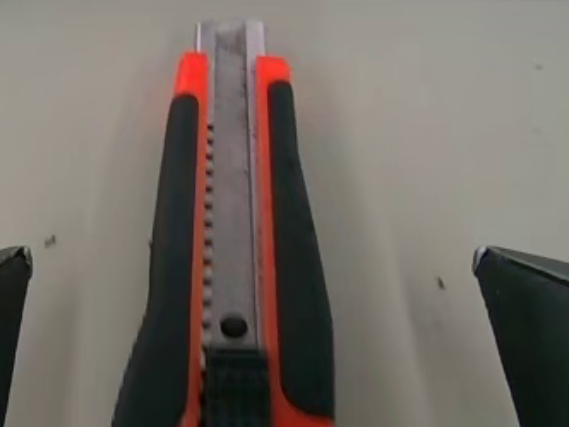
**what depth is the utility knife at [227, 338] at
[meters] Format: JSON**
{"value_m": 0.122}

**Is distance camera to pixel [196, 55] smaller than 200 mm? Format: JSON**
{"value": true}

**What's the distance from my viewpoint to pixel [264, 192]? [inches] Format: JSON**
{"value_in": 5.6}

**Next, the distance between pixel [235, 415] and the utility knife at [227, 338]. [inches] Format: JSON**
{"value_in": 0.6}

